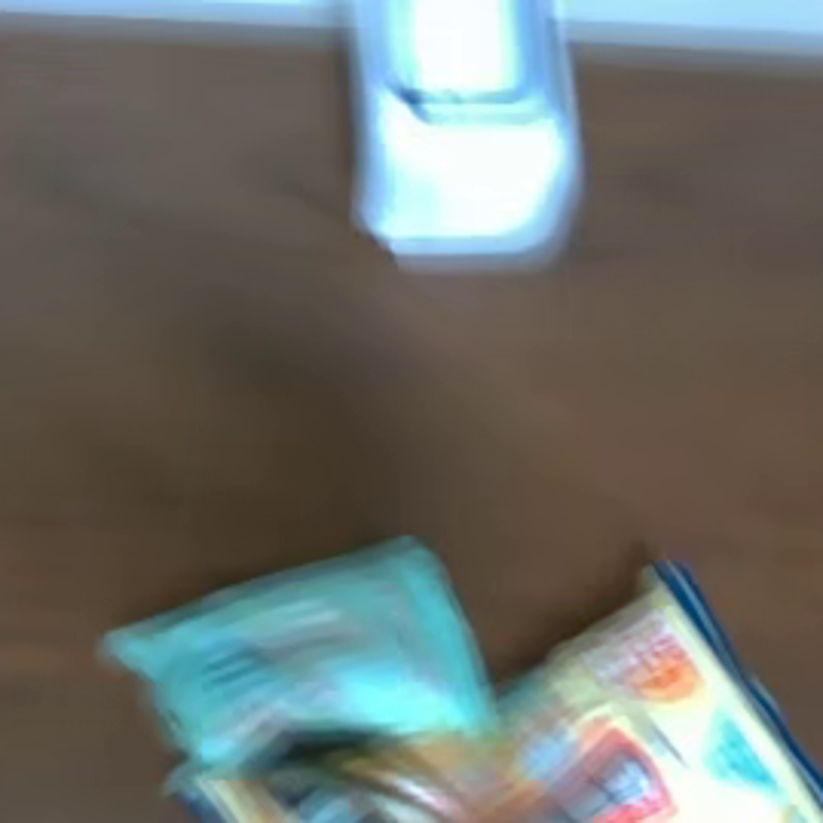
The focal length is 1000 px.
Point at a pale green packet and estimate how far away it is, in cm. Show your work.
Location: (325, 650)
Endpoints: (166, 716), (465, 629)
Apparent size = sqrt((465 - 166)^2 + (716 - 629)^2) = 311 px
Actual size ≈ 12.1 cm
Depth = focal length * actual size / apparent size = 1000 * 12.1 / 311 = 38.9 cm
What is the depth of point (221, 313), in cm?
43.6
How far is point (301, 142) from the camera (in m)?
0.48
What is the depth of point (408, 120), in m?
0.41
